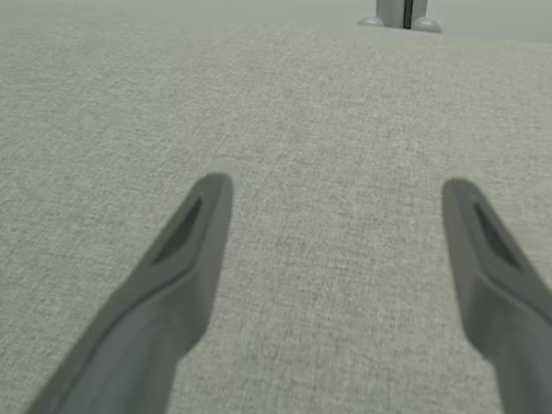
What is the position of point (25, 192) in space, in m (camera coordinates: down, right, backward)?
(-0.007, -0.109, -0.251)

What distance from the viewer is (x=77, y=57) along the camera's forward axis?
35.6 centimetres

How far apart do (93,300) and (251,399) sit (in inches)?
2.80

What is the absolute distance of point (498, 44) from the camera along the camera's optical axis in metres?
0.359

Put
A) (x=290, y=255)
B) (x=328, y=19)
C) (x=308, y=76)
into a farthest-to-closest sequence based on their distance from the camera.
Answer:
(x=328, y=19) → (x=308, y=76) → (x=290, y=255)

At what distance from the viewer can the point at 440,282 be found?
19.3 centimetres

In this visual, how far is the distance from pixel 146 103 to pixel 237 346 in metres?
0.164

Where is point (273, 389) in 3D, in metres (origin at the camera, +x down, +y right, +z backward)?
(0.056, 0.000, -0.174)

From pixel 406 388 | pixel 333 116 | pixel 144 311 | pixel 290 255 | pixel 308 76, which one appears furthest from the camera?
pixel 308 76

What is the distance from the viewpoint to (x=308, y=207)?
22.7 cm

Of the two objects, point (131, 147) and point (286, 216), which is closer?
point (286, 216)

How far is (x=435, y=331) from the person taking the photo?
0.592ft

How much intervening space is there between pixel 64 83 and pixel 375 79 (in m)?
0.182

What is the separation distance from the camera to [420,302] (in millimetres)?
188

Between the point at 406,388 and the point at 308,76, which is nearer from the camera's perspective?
the point at 406,388

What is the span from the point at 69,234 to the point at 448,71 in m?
0.227

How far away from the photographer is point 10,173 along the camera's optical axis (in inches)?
10.37

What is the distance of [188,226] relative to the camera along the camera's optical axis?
0.095 m

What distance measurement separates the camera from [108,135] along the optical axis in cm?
28.0

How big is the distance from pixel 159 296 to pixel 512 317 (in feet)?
0.165

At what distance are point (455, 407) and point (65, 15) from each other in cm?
40.9

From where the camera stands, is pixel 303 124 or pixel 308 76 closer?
pixel 303 124

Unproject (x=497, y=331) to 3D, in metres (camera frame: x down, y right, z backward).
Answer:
(0.018, 0.032, -0.077)
